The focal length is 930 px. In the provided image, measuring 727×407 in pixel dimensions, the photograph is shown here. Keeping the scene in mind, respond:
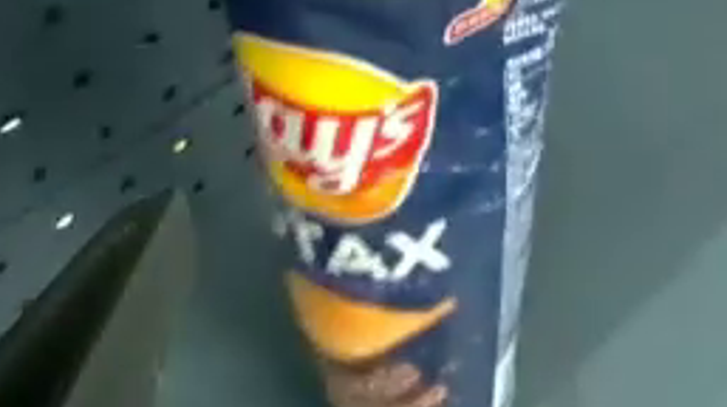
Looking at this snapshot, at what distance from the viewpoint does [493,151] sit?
0.192 meters

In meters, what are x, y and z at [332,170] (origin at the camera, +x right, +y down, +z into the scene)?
(-0.005, -0.006, 0.187)

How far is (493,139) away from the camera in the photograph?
189 millimetres

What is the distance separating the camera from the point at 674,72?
0.411m

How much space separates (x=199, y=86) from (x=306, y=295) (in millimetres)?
136

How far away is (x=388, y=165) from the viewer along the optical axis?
185 mm

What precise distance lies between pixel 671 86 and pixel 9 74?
0.267m

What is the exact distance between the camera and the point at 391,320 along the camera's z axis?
0.230 metres

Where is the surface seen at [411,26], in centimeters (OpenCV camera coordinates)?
(0.8, -2.9, 15.6)

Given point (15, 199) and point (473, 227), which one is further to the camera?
point (15, 199)

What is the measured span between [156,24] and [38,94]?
0.045 metres

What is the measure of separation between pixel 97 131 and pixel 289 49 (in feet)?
0.587

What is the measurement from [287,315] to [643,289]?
13.4cm

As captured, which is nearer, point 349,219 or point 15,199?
point 349,219

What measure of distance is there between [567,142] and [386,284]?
7.69 inches

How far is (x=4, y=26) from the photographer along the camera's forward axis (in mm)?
281

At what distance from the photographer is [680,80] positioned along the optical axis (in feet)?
1.335

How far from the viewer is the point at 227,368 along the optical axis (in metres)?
0.336

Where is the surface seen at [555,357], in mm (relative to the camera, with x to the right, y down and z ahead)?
(70, 56, 326)

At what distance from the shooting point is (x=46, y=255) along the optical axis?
34.1 centimetres
